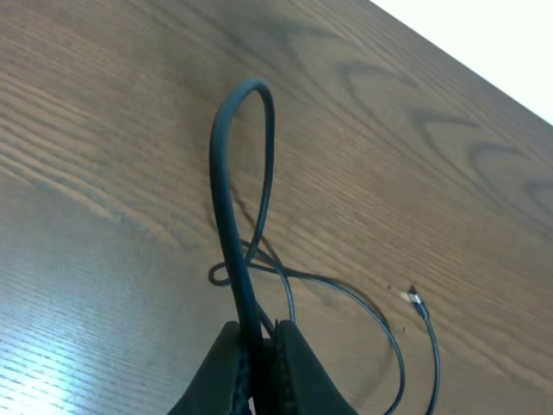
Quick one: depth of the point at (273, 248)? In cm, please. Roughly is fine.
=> Close to 40 cm.
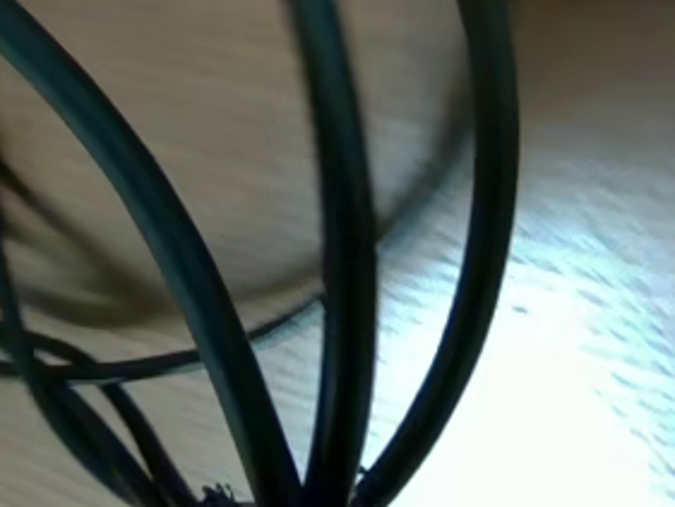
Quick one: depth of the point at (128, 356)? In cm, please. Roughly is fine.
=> Close to 18 cm.
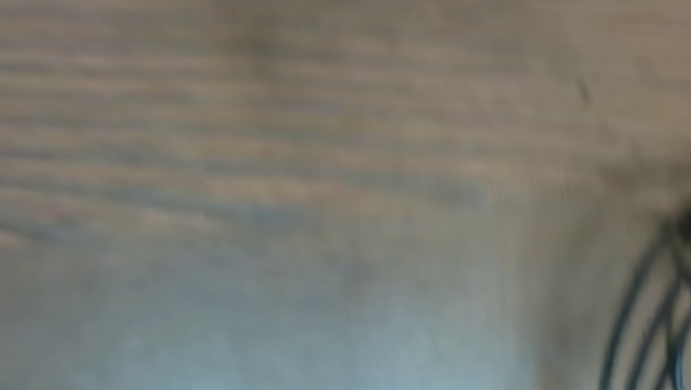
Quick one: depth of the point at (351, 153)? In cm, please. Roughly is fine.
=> Close to 31 cm.
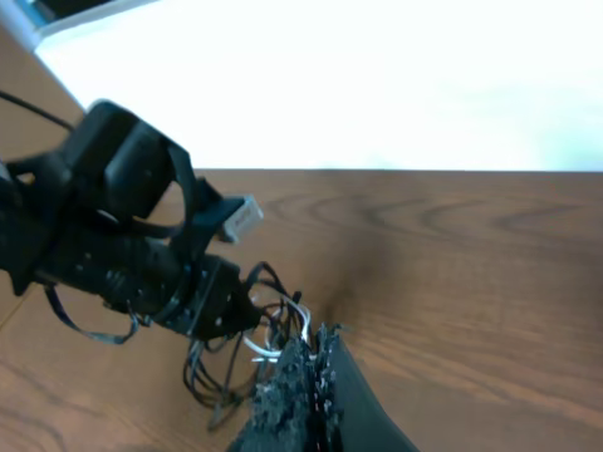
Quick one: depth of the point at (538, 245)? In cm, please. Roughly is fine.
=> Close to 53 cm.
